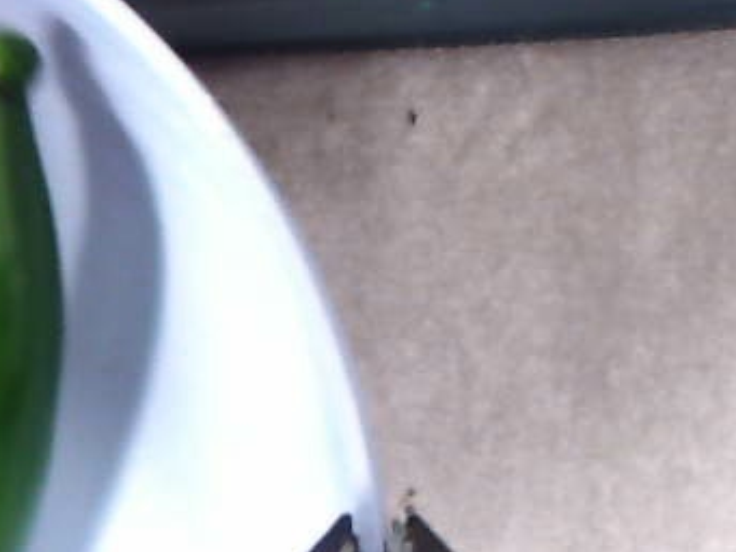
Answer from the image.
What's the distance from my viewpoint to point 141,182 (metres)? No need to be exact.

0.15 metres

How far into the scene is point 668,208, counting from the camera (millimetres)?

231 millimetres

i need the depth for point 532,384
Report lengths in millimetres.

241 millimetres

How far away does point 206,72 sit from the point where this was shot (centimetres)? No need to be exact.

28 centimetres

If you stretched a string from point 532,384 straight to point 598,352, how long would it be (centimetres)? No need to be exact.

2 centimetres

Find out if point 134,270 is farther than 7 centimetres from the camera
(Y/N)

Y

